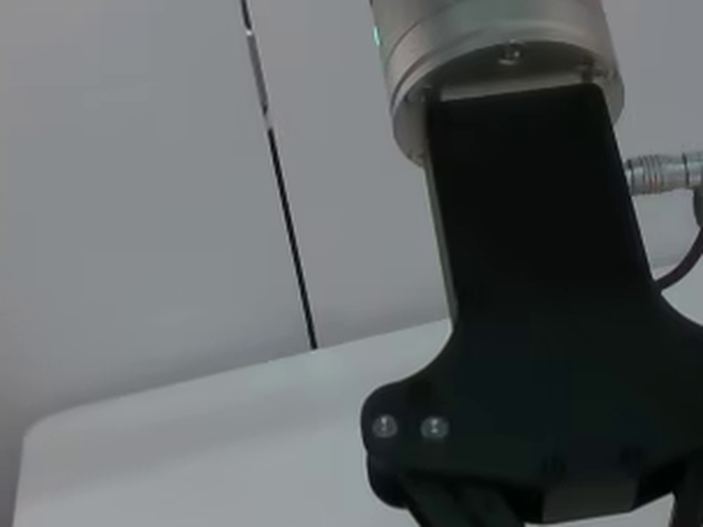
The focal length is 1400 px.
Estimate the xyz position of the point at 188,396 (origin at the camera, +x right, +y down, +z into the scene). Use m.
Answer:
(-0.103, 0.085, 0.903)

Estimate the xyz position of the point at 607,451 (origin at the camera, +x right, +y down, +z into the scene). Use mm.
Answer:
(55, 41, 301)

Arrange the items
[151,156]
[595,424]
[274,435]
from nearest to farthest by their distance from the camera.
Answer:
[595,424] < [274,435] < [151,156]

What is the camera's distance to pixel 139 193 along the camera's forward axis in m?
0.920

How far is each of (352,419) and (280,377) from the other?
4.05 inches

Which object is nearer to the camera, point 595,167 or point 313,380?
point 595,167

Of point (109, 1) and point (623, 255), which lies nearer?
point (623, 255)

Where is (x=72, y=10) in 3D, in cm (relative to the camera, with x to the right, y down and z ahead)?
(-17.1, -15.7, 88.6)

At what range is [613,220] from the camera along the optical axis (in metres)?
0.323

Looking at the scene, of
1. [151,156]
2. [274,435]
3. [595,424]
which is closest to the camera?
[595,424]

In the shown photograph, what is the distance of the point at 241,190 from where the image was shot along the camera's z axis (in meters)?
0.929

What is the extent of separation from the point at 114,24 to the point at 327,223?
186 millimetres

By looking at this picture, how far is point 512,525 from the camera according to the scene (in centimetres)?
30.2

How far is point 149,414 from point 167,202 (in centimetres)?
14.0

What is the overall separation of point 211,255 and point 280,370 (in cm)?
9.2

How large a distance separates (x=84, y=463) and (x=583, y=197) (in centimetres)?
55.5

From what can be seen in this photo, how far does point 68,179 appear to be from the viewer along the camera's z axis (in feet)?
2.990

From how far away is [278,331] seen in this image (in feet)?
3.138

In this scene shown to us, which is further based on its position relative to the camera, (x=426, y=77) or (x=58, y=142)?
(x=58, y=142)

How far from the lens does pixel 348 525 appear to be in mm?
675

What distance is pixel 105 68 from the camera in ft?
2.946

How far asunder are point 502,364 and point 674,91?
2.210 feet

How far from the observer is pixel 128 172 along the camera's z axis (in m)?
0.915
